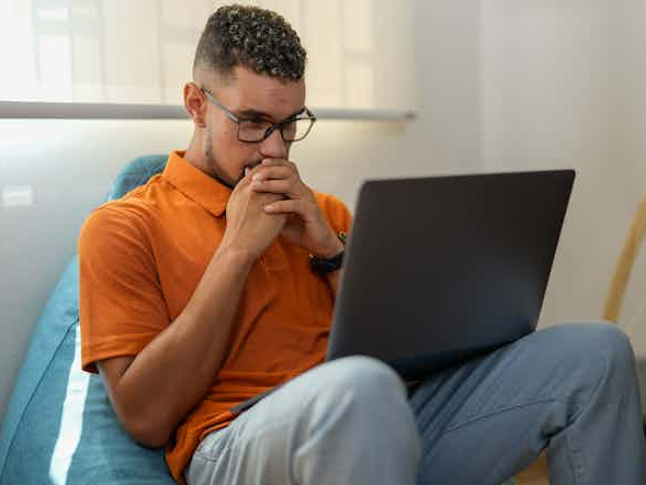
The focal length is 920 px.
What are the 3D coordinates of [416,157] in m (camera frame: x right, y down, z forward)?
(0.25, -0.23, 2.51)

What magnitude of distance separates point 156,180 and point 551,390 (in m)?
0.70

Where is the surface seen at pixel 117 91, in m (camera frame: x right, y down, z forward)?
(-0.39, -0.29, 1.75)

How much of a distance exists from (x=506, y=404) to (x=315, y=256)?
39 centimetres

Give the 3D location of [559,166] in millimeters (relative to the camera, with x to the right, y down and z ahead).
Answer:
(696, -224, 2707)

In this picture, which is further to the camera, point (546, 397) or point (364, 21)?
point (364, 21)

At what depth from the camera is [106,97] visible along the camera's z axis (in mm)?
1723

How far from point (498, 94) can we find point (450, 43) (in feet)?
0.74

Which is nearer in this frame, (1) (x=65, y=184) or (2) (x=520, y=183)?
(2) (x=520, y=183)

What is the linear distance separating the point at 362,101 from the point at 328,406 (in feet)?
4.63

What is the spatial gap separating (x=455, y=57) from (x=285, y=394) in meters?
1.73

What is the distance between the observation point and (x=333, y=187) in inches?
89.6

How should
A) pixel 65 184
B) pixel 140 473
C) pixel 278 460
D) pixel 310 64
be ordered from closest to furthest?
1. pixel 278 460
2. pixel 140 473
3. pixel 65 184
4. pixel 310 64

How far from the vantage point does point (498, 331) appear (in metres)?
1.32

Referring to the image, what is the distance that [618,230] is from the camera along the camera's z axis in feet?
8.78

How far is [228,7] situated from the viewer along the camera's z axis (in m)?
1.52

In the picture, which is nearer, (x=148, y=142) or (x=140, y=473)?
(x=140, y=473)

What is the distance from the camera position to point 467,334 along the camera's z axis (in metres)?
1.27

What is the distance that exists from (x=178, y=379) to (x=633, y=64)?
6.13ft

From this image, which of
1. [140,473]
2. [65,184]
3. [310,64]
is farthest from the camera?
[310,64]

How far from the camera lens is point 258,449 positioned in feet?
3.53

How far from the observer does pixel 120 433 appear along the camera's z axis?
4.36 feet

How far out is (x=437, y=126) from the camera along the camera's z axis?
256 centimetres
